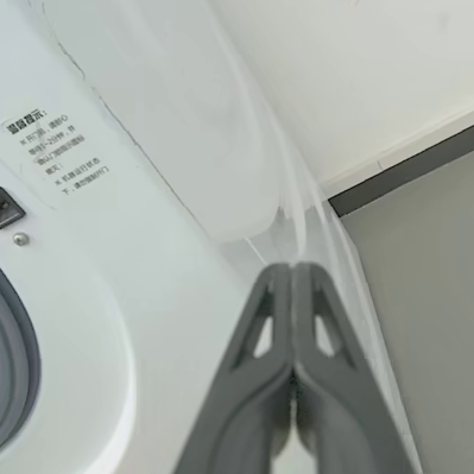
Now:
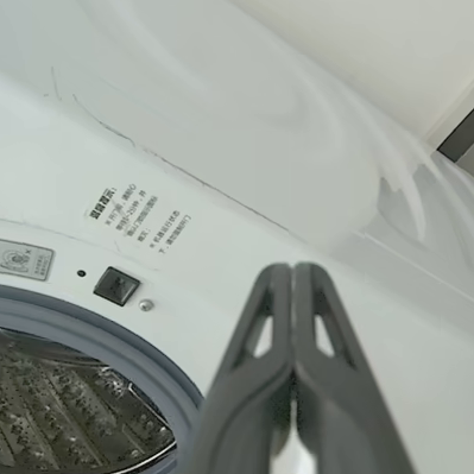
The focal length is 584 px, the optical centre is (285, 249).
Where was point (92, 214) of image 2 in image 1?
[9, 127]
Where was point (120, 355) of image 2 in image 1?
out of view
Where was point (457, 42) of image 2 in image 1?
[380, 114]
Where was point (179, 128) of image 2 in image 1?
[127, 83]
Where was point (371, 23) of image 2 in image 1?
[314, 64]
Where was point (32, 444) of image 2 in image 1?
out of view
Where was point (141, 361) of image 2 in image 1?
out of view
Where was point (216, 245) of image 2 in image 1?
[122, 206]
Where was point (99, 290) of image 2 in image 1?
out of view
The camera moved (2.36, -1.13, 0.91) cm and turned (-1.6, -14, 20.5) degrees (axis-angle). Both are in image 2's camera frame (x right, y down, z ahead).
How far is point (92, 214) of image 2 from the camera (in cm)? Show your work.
In image 1: (9, 127)
Lens distortion: small
With the camera's turn undone = (9, 127) rotated by (1.6, 14, -20.5) degrees = (140, 193)
Shift in x = 140 - 92 = 48 px
Pixels from centre = 140 - 285 = -145 px
Depth = (focal length × move right - pixels from centre × move ahead) / shift = (584 × 2.36 - (-145) × 0.91) / 48 = (1378.24 - (-131.95)) / 48 = 1510.19 / 48 = 31.5 cm
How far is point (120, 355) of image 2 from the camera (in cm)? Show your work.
In image 1: out of view, so can't triangulate
Estimated depth ≈ 40.2 cm
